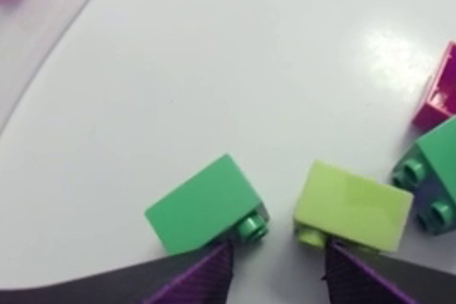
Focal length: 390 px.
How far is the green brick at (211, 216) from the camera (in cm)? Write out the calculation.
True size ~ 3.0 cm
Opposite edges: (168, 248), (251, 189)
Size in the image = sqrt((251 - 168)**2 + (248 - 189)**2) = 102 px
Depth = focal length * true size / size in the image = 390 * 3.0 / 102 = 11.5 cm
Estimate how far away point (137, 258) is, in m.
0.136
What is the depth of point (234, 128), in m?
0.150
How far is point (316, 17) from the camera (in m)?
0.165
